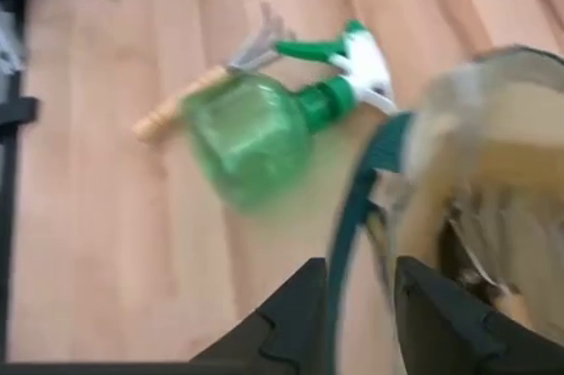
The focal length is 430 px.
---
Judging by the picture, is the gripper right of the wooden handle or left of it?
Right.
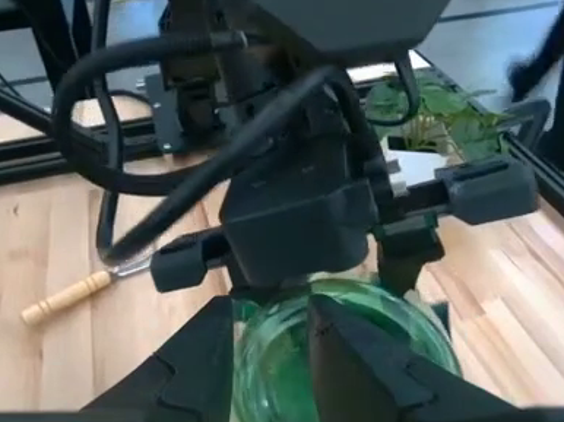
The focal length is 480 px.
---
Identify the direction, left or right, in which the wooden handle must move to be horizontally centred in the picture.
Right.
